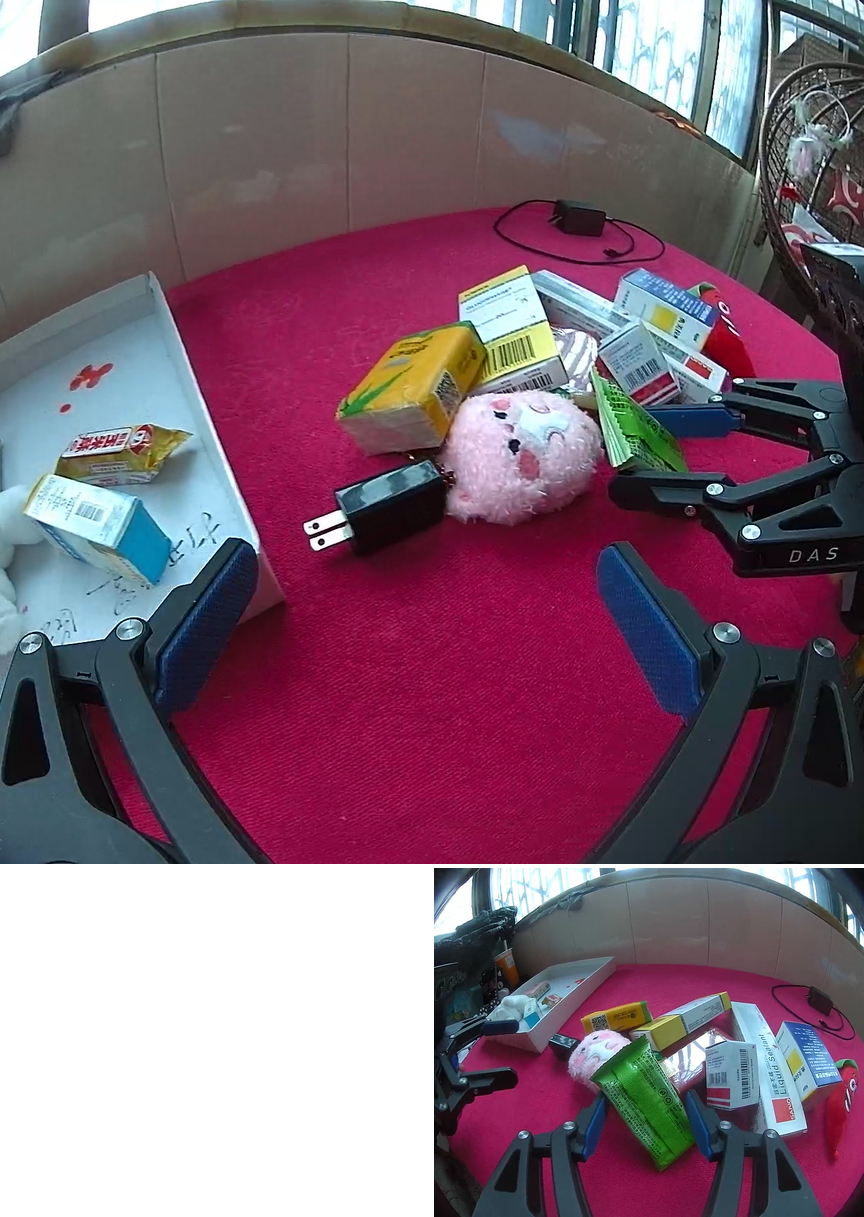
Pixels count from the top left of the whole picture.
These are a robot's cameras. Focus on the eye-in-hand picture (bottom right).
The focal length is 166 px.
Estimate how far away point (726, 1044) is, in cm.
11.2
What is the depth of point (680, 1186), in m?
0.089
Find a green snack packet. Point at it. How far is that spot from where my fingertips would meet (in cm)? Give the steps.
Where the fingertips would meet: at (647, 1096), depth: about 12.9 cm
Green snack packet: at (649, 1099), depth: about 10.4 cm
Forward = object depth - fingertip depth = 10.4 - 12.9 = -2.5 cm
Right of the fingertips: about 0.1 cm
Down from the fingertips: about -0.5 cm
Straight-line distance = sqrt(forward^2 + right^2 + down^2) = sqrt((-2.5)^2 + 0.1^2 + (-0.5)^2) = 2.6 cm
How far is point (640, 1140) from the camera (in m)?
0.098
